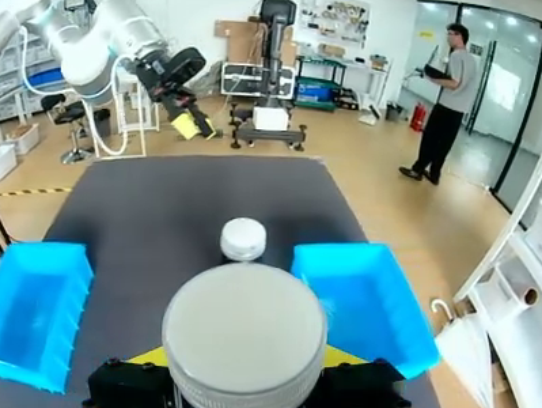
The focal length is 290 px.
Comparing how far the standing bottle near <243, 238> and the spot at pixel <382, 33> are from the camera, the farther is the spot at pixel <382, 33>.
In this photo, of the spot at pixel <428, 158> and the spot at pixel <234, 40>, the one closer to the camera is the spot at pixel <428, 158>.
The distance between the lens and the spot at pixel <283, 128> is 262 cm.
